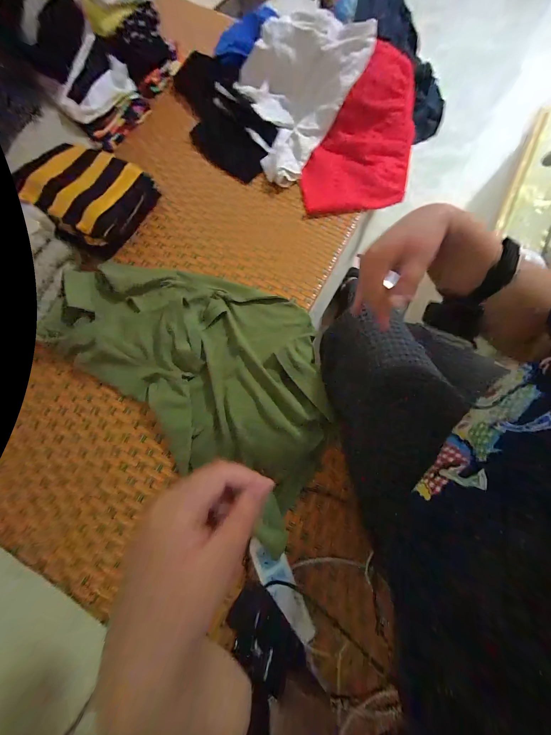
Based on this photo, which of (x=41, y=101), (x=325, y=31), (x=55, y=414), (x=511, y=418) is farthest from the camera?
(x=325, y=31)

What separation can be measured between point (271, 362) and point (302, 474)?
0.777ft

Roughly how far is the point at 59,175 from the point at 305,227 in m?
0.57

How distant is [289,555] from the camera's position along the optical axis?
452 millimetres

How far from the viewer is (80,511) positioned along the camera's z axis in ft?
1.57

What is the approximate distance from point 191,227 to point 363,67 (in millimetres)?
607

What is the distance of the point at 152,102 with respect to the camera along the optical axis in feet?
2.52

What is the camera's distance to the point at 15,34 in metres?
0.52

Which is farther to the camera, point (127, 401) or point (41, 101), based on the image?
point (41, 101)

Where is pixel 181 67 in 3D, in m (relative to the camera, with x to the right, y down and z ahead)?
(-0.293, -0.939, 0.791)

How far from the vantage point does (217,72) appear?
77.2 cm

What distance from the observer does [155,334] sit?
54.3 centimetres

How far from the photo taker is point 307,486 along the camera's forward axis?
0.49 m

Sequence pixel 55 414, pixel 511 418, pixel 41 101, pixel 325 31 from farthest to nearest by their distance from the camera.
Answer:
pixel 325 31
pixel 41 101
pixel 55 414
pixel 511 418

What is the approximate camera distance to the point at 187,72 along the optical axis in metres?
0.79

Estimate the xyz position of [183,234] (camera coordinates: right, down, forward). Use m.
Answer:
(-0.234, -0.336, 0.640)

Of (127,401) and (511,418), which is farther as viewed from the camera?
(127,401)

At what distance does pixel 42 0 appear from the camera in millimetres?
520

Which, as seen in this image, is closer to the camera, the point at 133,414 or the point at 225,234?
the point at 133,414

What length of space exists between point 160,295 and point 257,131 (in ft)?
1.79

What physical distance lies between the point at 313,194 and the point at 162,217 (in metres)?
0.40

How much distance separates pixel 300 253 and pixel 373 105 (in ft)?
1.53

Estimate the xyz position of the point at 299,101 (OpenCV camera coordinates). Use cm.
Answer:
(6.6, -73.4, 69.6)
